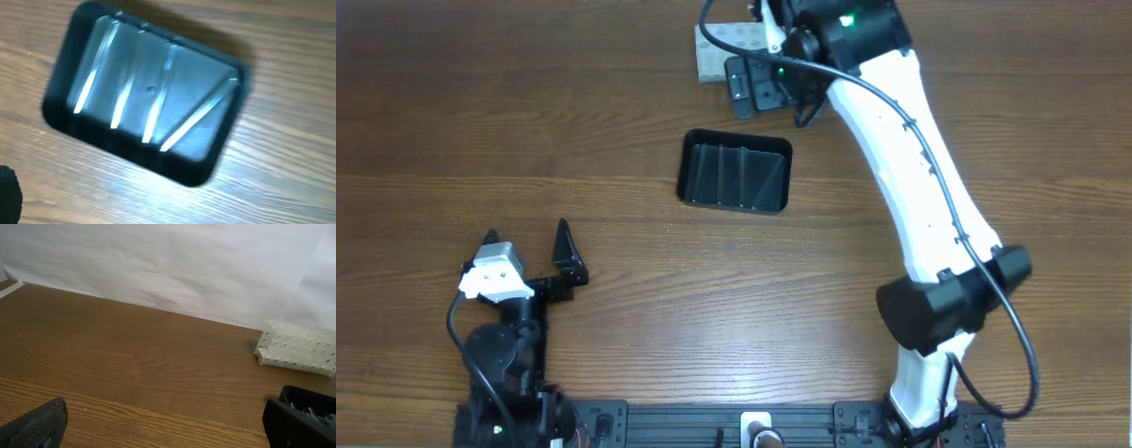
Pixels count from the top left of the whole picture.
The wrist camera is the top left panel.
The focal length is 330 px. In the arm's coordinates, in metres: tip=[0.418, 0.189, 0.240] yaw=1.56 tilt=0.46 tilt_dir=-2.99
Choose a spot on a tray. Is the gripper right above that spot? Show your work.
Tray: at (69, 82)
Spot straight below the gripper: (200, 104)
Gap right in the picture: about -0.137 m
Gap up in the picture: about 0.019 m
Picture right, in the arm's axes = (cos(yaw), sin(yaw)) = (cos(1.56), sin(1.56)) = (0.011, 1.000)
Picture up, in the arm's axes = (-sin(yaw), cos(yaw)) = (-1.000, 0.011)
Move = gap right * picture right + gap up * picture up = -0.137 * (0.011, 1.000) + 0.019 * (-1.000, 0.011) = (-0.021, -0.137) m
New position = tip + move = (0.418, 0.189) + (-0.021, -0.137) = (0.397, 0.052) m
Distance to move = sqrt((-0.021)^2 + (-0.137)^2) = 0.139 m
Lined up (within 0.02 m)? 0.139 >= 0.02, so no
